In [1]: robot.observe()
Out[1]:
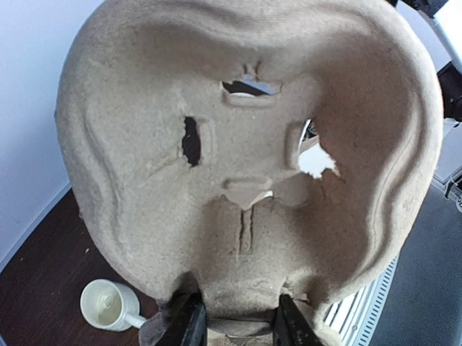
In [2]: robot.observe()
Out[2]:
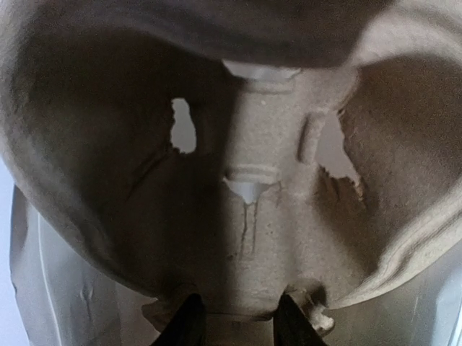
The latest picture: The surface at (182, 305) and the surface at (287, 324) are 3.9 cm apart.
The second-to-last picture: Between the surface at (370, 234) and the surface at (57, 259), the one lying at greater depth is the surface at (57, 259).
